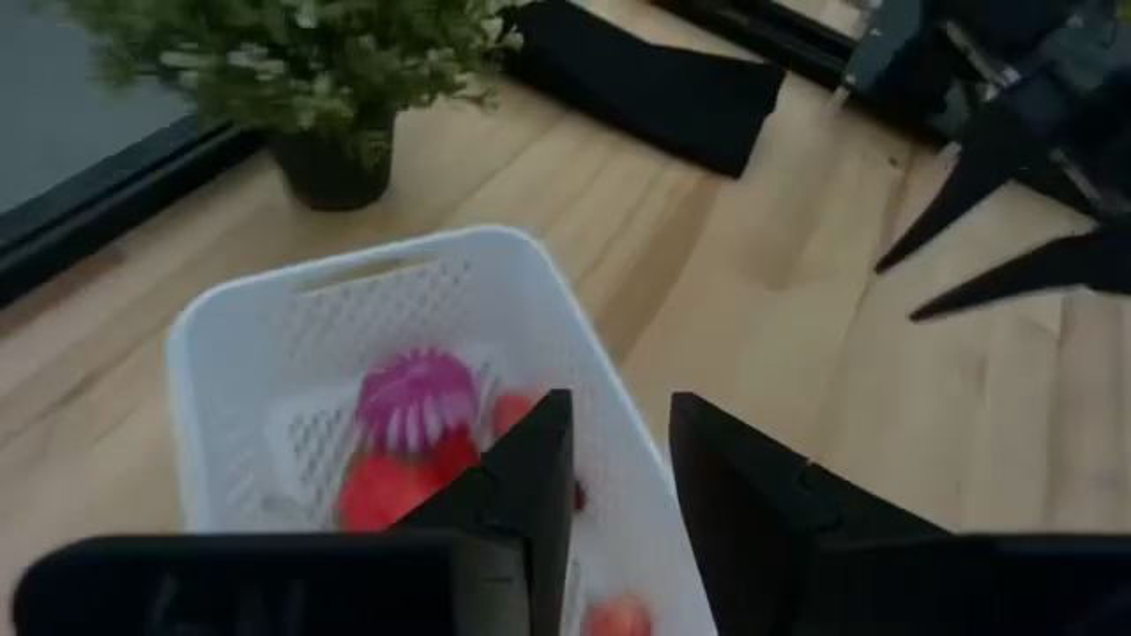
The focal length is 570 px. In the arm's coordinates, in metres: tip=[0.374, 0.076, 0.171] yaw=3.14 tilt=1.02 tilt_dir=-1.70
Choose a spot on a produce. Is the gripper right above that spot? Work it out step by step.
Produce: pixel (380, 495)
Spot straight below the gripper: (513, 613)
Offset right in the image ~ -0.059 m
Offset up in the image ~ 0.030 m
Image right, in the arm's axes = (cos(yaw), sin(yaw)) = (cos(3.14), sin(3.14)) = (-1.000, 0.002)
Image up, in the arm's axes = (-sin(yaw), cos(yaw)) = (-0.002, -1.000)
Move = offset right * image right + offset up * image up = -0.059 * (-1.000, 0.002) + 0.030 * (-0.002, -1.000) = (0.059, -0.030) m
Goal = tip + move = (0.374, 0.076) + (0.059, -0.030) = (0.433, 0.046) m
Distance to move = sqrt(0.059**2 + (-0.030)**2) = 0.066 m
Lined up (within 0.02 m)? 0.066 >= 0.02, so no
